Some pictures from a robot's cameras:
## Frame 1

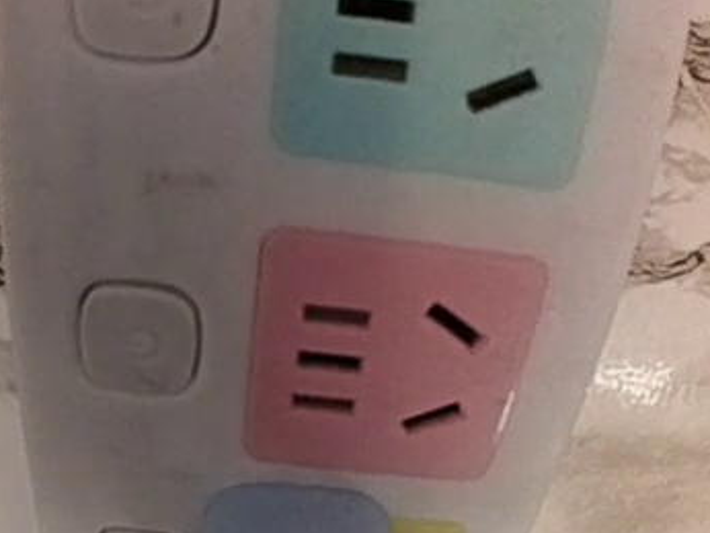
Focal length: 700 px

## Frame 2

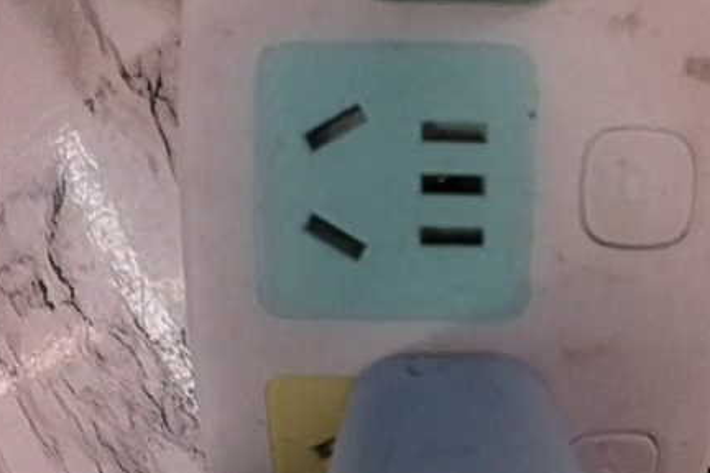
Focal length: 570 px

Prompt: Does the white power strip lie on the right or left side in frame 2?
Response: Right

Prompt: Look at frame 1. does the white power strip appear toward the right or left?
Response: Left

